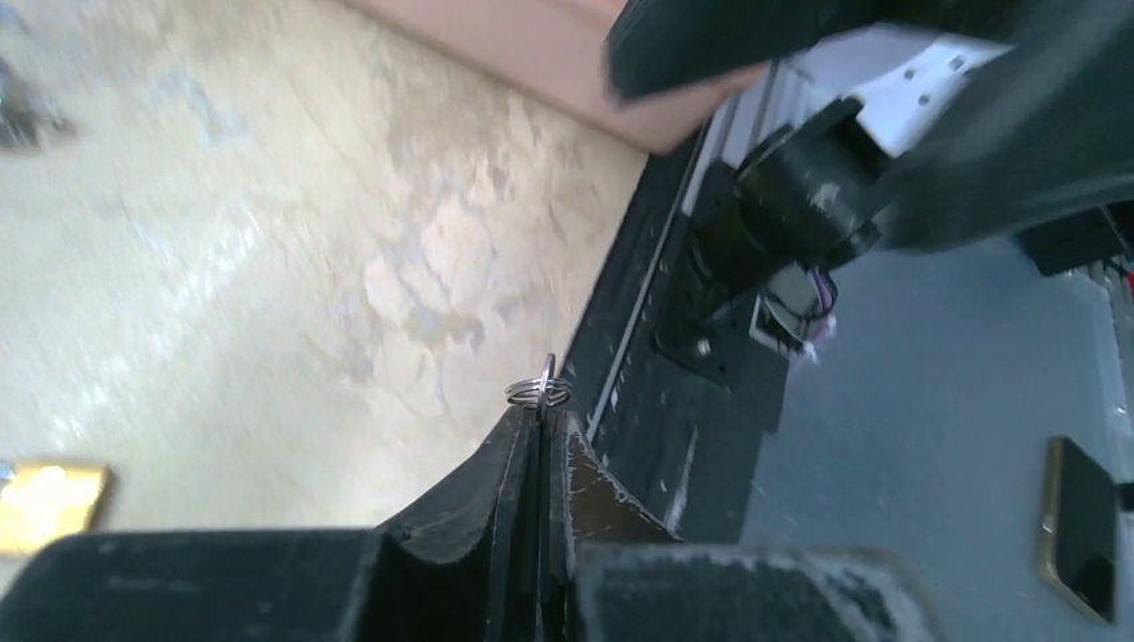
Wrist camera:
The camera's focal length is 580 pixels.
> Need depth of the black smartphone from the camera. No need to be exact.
about 49 cm
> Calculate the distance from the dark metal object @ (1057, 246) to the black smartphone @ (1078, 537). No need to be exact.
about 31 cm
